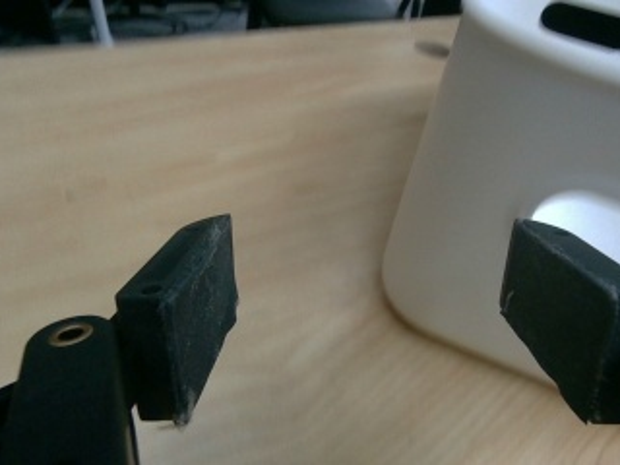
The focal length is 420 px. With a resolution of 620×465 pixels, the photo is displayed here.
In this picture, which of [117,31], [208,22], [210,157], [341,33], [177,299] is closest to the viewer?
[177,299]

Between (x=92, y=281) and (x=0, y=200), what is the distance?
0.286ft

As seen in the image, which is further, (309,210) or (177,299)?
(309,210)

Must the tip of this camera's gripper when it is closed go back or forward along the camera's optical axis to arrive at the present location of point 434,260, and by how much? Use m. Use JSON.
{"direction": "forward", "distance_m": 0.075}

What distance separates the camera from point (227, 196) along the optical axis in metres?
0.272

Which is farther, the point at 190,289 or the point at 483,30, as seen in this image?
the point at 483,30

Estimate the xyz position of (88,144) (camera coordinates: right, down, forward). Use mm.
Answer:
(-151, -60, 295)

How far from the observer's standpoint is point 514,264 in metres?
0.093

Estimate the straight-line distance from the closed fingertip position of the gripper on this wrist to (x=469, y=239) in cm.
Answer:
8.0

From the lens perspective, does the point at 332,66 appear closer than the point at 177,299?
No

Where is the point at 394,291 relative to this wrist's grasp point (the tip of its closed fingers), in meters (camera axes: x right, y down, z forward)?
(0.028, 0.023, 0.101)

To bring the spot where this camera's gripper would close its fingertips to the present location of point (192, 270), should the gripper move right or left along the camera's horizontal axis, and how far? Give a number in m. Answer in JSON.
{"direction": "left", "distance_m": 0.037}

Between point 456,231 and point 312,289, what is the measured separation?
0.282 ft

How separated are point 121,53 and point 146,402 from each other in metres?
0.401

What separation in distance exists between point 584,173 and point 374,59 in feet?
1.146

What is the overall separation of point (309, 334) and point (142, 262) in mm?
98

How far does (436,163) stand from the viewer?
17.2cm

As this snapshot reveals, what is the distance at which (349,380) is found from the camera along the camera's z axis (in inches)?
7.64

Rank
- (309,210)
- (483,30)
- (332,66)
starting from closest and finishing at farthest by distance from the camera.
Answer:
(483,30) < (309,210) < (332,66)

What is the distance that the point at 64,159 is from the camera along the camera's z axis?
0.923 ft

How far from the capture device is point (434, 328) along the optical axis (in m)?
0.206

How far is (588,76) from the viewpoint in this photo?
0.130 meters

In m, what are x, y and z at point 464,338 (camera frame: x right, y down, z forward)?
(0.076, 0.052, 0.202)

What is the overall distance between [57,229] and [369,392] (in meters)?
0.189

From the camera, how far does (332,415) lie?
182 millimetres

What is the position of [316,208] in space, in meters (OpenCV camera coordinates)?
(0.005, -0.016, 0.274)

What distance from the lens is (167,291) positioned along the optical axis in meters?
0.070
